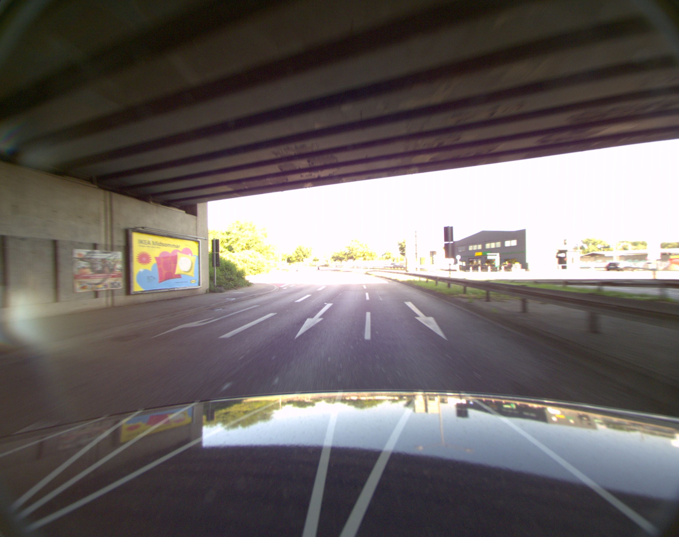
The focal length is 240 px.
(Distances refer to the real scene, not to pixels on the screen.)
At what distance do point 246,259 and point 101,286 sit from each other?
1712 inches

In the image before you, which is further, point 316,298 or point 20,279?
point 316,298

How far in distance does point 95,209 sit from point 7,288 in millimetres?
3458

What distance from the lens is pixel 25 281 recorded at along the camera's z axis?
7004mm

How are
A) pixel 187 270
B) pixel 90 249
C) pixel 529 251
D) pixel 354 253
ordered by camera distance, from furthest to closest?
pixel 354 253 → pixel 529 251 → pixel 187 270 → pixel 90 249

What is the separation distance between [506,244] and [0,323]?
2198 inches

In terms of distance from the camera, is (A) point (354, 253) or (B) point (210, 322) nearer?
(B) point (210, 322)

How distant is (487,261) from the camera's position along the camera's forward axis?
54.6 m

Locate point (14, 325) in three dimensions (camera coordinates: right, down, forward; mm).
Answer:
(-9285, 1545, 6772)

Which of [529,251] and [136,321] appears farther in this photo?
[529,251]

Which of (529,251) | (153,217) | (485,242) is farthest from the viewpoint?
(485,242)

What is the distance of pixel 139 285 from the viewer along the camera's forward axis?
10.2m

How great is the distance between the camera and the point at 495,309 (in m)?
7.70

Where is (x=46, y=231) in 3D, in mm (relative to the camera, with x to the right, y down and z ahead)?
(-9201, -1238, 7462)

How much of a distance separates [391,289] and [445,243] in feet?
15.2

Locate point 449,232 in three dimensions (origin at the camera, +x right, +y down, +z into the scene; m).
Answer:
(6.03, -2.14, 13.20)

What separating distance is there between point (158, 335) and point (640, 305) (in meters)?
14.7

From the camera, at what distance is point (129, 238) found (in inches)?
383

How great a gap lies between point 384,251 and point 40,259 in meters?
67.2

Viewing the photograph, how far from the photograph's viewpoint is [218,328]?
7.03m

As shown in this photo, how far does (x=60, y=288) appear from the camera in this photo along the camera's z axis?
7761mm

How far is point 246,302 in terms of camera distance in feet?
41.5

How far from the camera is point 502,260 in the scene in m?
45.4
